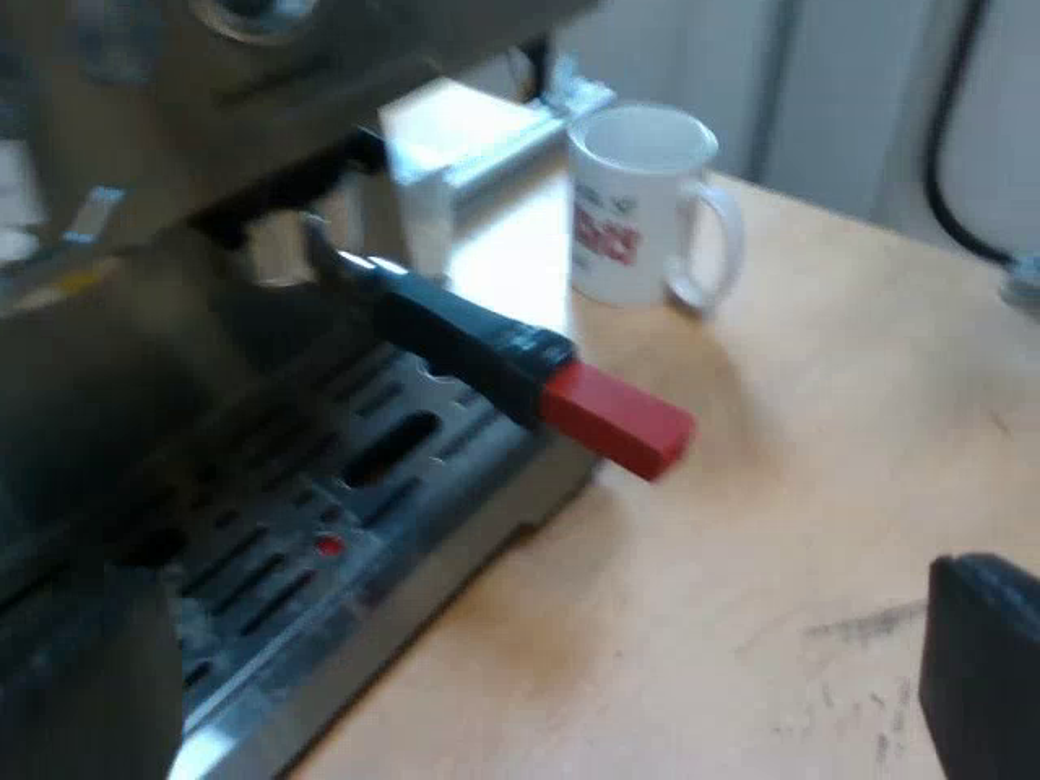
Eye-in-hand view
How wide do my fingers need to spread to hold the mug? 9.5 cm
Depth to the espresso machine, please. 40.7 cm
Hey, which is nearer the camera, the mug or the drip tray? the drip tray
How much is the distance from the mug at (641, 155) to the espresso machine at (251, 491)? 33.5 cm
